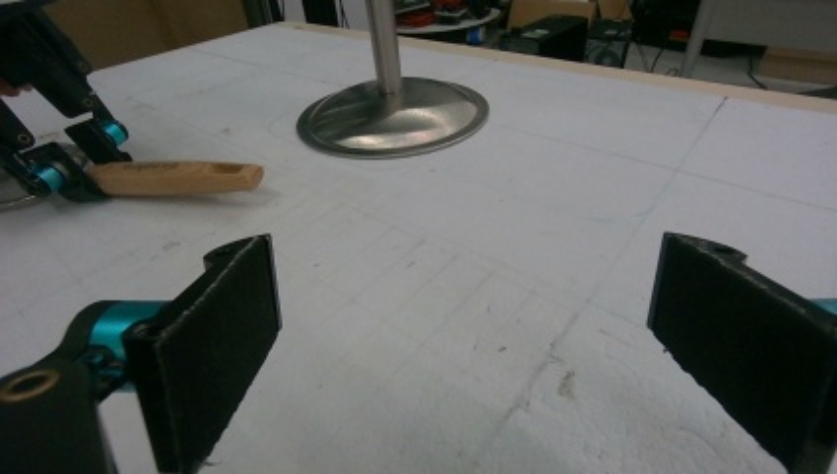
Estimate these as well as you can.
Does the handle at (170,178) measure wider than 30 millimeters across?
1: No 2: Yes
1
What's the depth to the handle at (170,178)?
1: 387 millimeters 2: 247 millimeters
2
